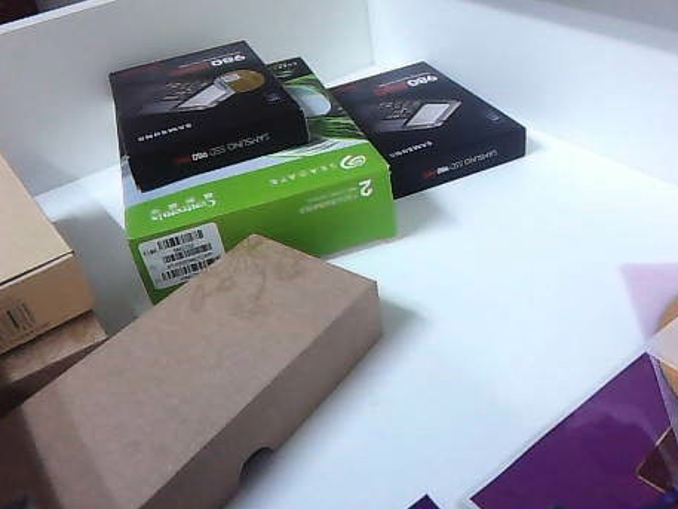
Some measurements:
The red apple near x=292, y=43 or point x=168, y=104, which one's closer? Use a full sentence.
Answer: I don't see a red apple.
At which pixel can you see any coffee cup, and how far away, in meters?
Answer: I don't see any coffee cup in this image.
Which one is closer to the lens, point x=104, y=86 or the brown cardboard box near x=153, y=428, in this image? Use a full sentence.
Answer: Between point x=104, y=86 and the brown cardboard box near x=153, y=428, the one closer to the camera is the brown cardboard box near x=153, y=428.
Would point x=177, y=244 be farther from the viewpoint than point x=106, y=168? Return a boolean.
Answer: False
